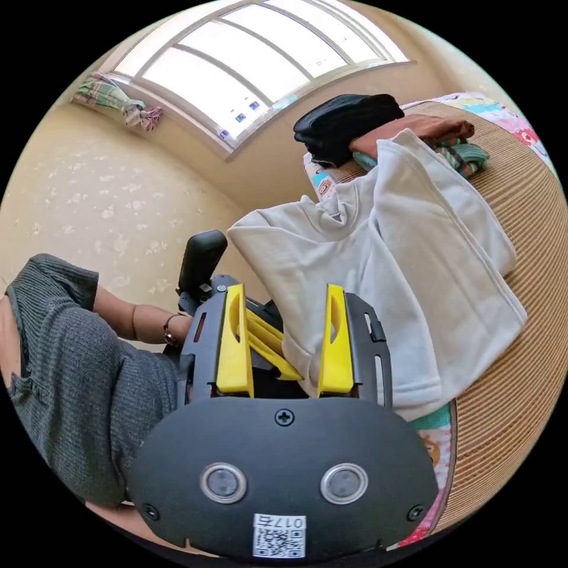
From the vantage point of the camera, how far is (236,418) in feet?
0.14

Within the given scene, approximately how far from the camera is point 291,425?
42 millimetres

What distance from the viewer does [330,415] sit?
44 millimetres

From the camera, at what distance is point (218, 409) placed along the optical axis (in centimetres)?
4.5
